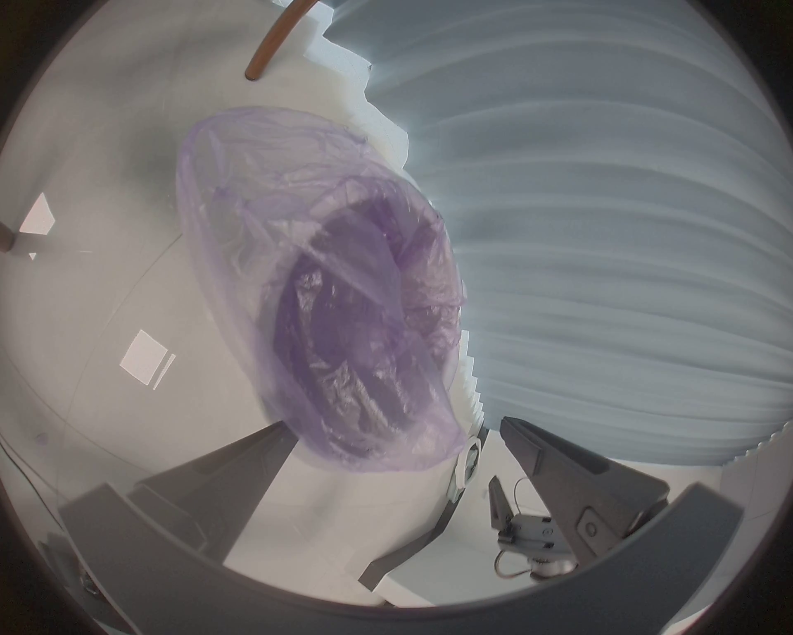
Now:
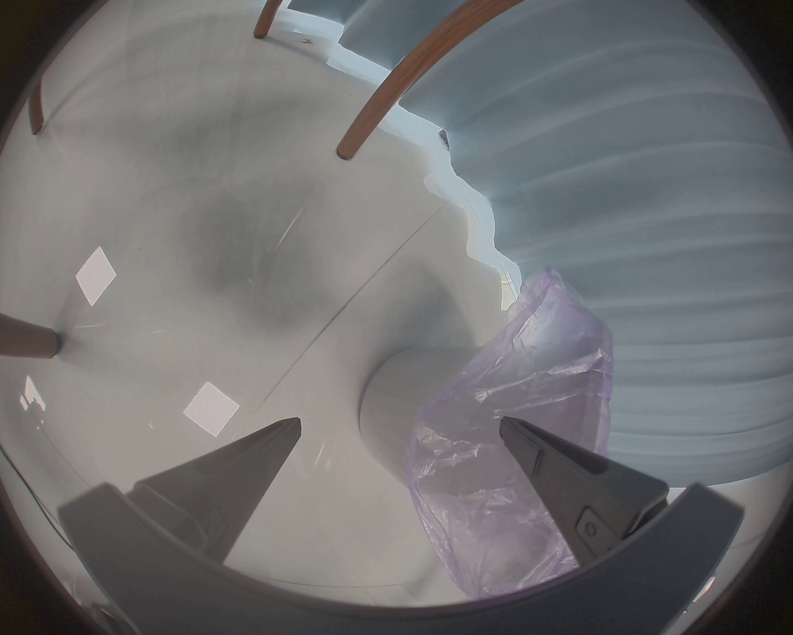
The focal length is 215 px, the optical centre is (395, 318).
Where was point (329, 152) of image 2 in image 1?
[239, 75]
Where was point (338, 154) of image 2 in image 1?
[246, 76]
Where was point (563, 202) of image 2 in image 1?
[473, 137]
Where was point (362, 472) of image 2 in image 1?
[230, 364]
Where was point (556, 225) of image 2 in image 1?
[463, 157]
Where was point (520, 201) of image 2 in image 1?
[435, 135]
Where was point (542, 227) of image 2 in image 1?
[450, 159]
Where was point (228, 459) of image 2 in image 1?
on the gripper
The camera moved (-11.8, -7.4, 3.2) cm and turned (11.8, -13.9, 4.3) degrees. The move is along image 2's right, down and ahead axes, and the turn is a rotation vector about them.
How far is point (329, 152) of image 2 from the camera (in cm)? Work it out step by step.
Same point in image 1: (239, 75)
Lens distortion: too large to triangulate
Depth by eye ~ 25.5 cm
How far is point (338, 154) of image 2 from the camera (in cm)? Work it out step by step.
Same point in image 1: (246, 76)
Lens distortion: too large to triangulate
Depth by eye ~ 26.1 cm
